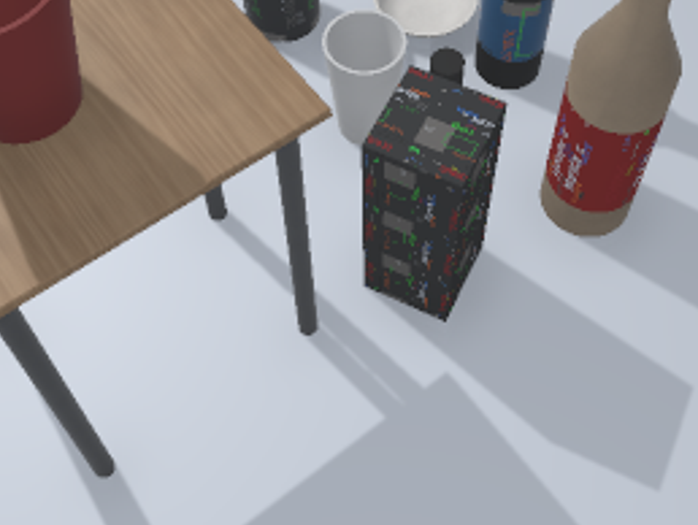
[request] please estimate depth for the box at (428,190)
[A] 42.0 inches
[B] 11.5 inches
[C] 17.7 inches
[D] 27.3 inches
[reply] D
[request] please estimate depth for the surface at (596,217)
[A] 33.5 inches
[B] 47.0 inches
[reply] A
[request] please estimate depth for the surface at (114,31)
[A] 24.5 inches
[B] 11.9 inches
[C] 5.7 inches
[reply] A
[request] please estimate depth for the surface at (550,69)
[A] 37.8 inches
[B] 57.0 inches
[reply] A
